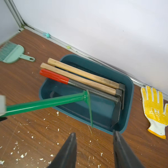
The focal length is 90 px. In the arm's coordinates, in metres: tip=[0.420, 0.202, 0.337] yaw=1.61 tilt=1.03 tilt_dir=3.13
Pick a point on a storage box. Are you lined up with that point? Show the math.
Storage box: at (130, 93)
Where the gripper would land, going straight down: (87, 145)
Error right in the image ≈ 0.176 m
Error up in the image ≈ 0.181 m
Image right, in the arm's axes = (cos(yaw), sin(yaw)) = (cos(1.61), sin(1.61)) = (-0.039, 0.999)
Image up, in the arm's axes = (-sin(yaw), cos(yaw)) = (-0.999, -0.039)
Move = error right × image right + error up × image up = 0.176 × (-0.039, 0.999) + 0.181 × (-0.999, -0.039) = (-0.188, 0.169) m
Target = tip + move = (0.420, 0.202) + (-0.188, 0.169) = (0.232, 0.371) m
Length of the move = √((-0.188)² + 0.169²) = 0.253 m
Lined up (within 0.02 m)? 0.253 ≥ 0.02, so no
